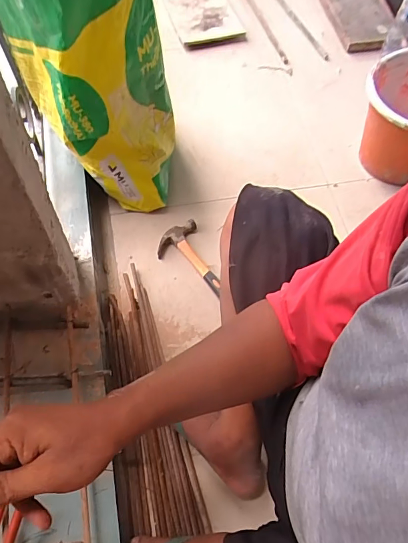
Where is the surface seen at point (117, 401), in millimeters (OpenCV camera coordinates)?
(-75, 116, 326)

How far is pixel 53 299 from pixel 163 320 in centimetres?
23.7

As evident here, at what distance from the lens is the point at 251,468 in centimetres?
63.0

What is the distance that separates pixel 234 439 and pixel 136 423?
366mm

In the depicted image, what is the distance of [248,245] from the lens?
0.58 meters

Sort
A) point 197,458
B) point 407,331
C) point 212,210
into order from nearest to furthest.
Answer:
point 407,331 → point 197,458 → point 212,210

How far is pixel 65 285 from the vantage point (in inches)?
28.41

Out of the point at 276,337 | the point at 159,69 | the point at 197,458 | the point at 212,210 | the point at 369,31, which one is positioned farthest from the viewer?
the point at 369,31

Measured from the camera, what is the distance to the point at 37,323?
0.73 meters

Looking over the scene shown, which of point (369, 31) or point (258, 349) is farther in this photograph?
point (369, 31)

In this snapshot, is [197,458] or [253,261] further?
[197,458]

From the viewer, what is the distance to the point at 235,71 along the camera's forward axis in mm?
1289

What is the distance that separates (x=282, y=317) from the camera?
0.41m

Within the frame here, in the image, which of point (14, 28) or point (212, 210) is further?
point (212, 210)

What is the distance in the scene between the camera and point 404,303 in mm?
262

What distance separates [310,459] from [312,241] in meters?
0.32

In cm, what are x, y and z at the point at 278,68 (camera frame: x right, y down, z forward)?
(20.8, -55.9, 129.2)

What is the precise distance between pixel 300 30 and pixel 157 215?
0.79m

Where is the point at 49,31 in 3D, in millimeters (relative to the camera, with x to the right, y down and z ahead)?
(-245, -359, 679)

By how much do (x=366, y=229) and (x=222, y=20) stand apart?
48.27 inches

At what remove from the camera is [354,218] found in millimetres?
1056

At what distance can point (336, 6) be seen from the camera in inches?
54.41

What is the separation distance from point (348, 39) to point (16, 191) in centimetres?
118.3
